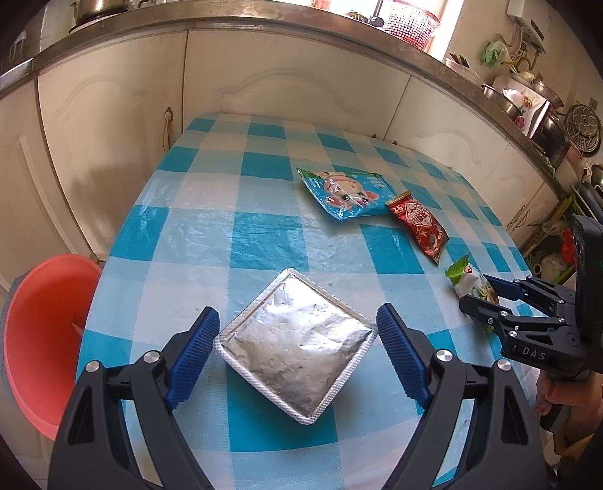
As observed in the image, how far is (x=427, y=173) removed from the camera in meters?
0.382

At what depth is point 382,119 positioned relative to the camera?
39.6cm

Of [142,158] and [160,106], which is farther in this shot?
[142,158]

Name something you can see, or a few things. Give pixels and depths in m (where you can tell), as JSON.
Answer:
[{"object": "table", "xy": [211, 241], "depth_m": 0.160}, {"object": "orange bin", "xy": [43, 333]}]

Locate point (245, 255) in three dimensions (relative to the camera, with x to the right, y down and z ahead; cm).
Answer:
(-3.9, 0.7, 16.0)

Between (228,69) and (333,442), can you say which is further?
(228,69)

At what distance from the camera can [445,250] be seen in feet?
0.745

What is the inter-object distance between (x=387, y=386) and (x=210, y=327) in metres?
0.109

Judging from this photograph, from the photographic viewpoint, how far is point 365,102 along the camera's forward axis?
36.8 cm

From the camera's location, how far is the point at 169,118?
0.334m

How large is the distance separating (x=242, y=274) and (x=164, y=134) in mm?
383

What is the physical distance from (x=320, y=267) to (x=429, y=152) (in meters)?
0.472

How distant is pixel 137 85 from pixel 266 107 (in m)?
0.256

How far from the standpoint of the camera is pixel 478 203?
1.250 feet

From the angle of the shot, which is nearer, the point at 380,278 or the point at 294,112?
the point at 380,278

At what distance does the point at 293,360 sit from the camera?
99mm

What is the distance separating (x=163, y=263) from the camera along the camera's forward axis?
0.451 feet

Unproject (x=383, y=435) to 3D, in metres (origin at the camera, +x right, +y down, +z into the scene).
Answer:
(0.048, 0.110, 0.094)
